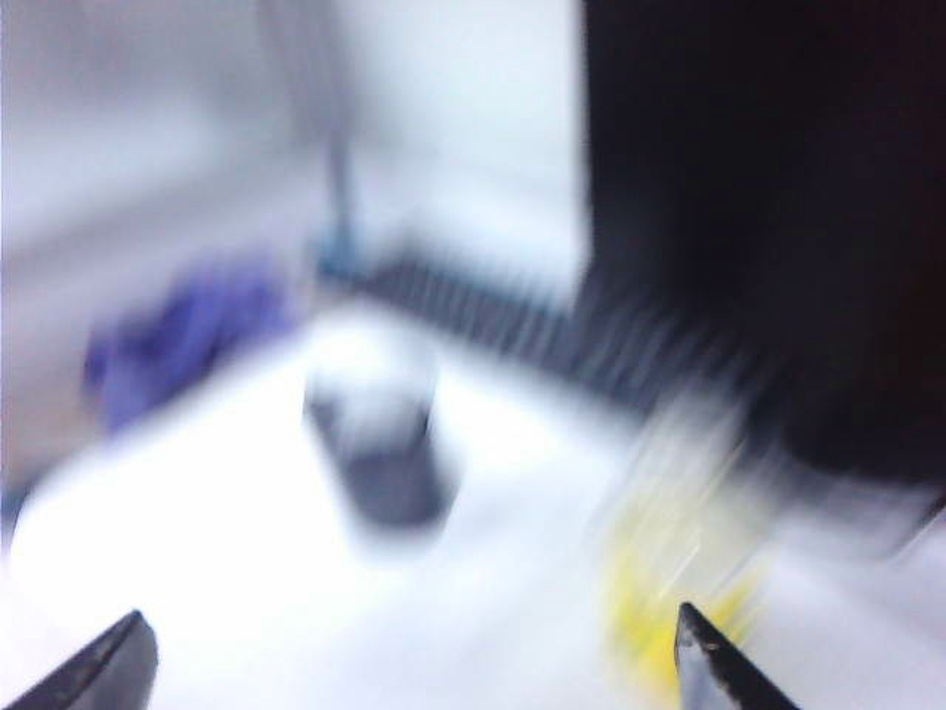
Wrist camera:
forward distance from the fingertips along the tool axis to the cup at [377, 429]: 9.5 in
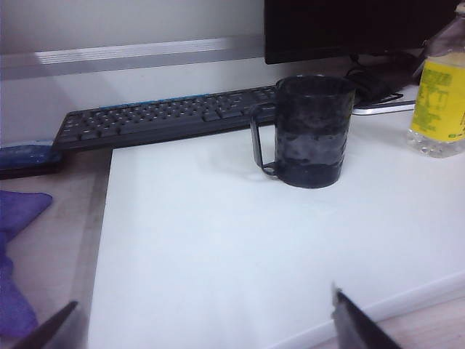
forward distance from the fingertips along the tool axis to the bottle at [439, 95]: 11.7 in
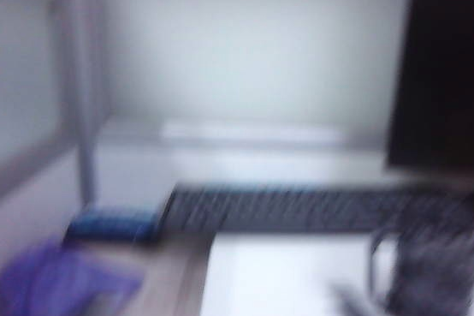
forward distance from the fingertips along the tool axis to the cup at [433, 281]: 6.8 in
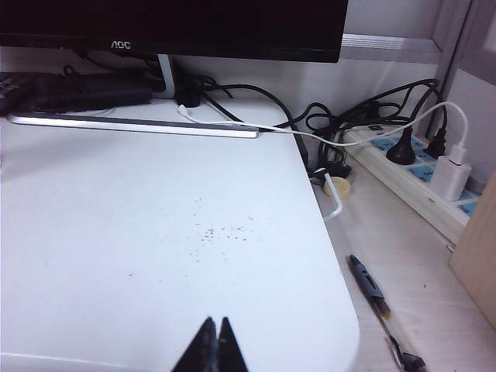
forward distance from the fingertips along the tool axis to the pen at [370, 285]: 6.1 in
